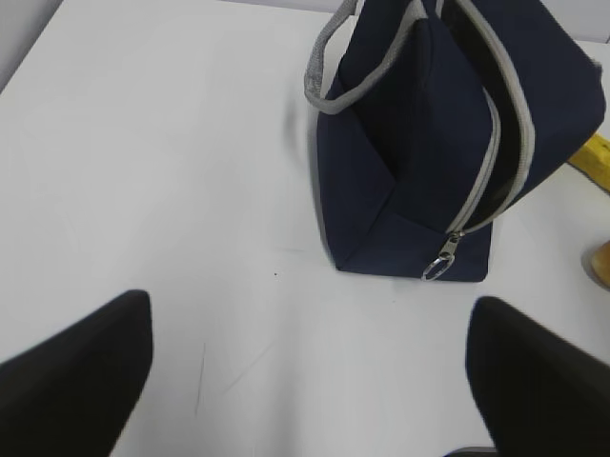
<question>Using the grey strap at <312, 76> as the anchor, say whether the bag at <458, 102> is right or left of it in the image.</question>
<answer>Right.</answer>
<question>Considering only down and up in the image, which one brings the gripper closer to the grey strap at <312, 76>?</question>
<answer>Up.</answer>
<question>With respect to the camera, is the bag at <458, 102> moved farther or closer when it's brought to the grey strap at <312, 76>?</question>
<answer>Farther.</answer>
